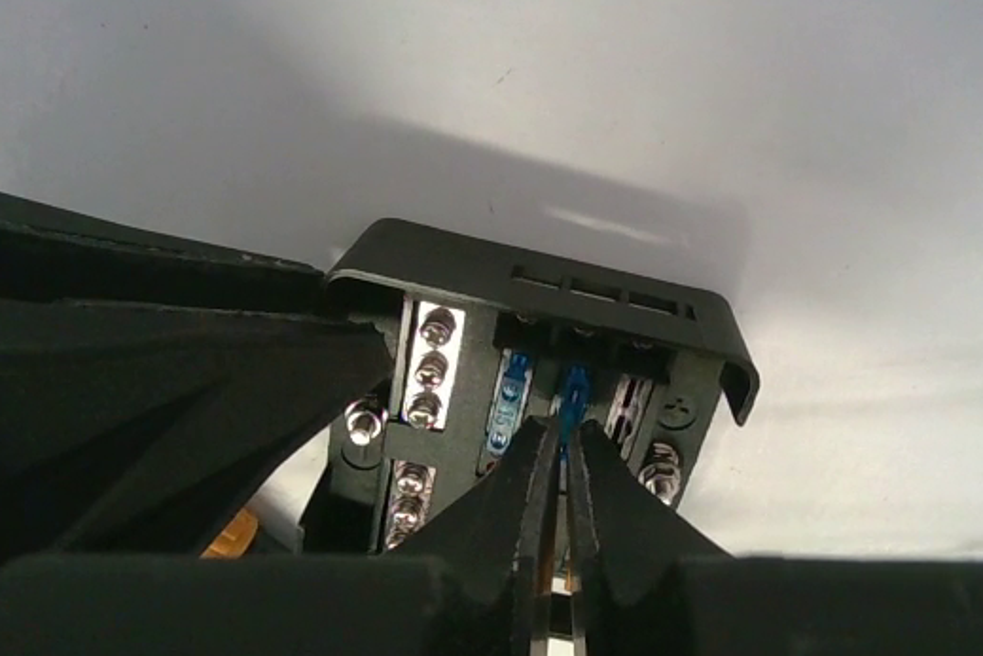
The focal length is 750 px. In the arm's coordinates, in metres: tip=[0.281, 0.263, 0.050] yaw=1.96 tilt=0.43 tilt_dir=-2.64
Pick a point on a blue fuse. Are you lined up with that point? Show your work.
Blue fuse: pixel (518, 366)
Where the gripper would land: (551, 409)
Offset right in the image: about -0.006 m
Offset up in the image: about 0.011 m
Image right, in the arm's axes = (cos(yaw), sin(yaw)) = (cos(1.96), sin(1.96)) = (-0.379, 0.925)
Image up, in the arm's axes = (-sin(yaw), cos(yaw)) = (-0.925, -0.379)
Move = offset right * image right + offset up * image up = -0.006 * (-0.379, 0.925) + 0.011 * (-0.925, -0.379) = (-0.008, -0.010) m
Goal = tip + move = (0.281, 0.263) + (-0.008, -0.010) = (0.273, 0.253) m
Length of the move = sqrt((-0.008)^2 + (-0.010)^2) = 0.013 m
Lined up (within 0.02 m)? 0.013 < 0.02, so yes
